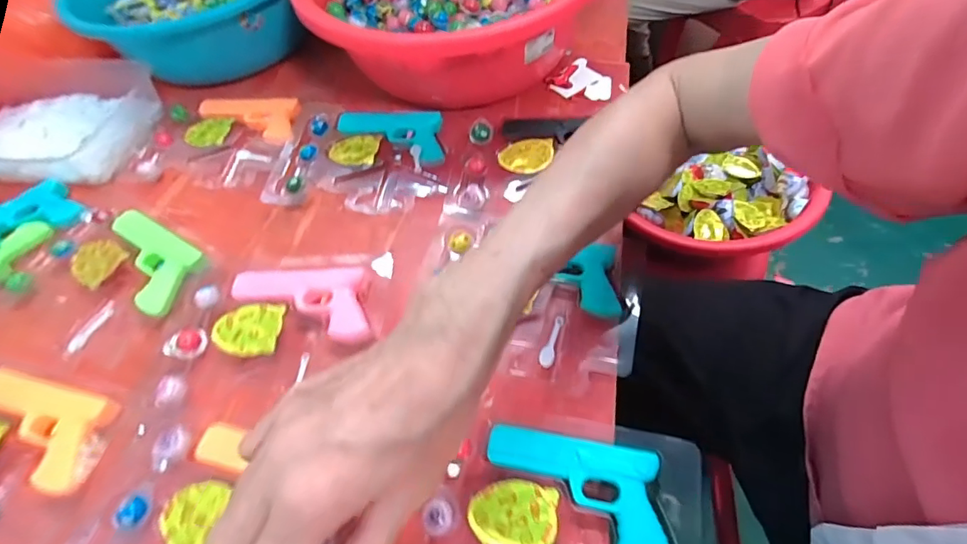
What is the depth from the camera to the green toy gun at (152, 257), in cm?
43.8
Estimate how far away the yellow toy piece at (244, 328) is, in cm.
38.5
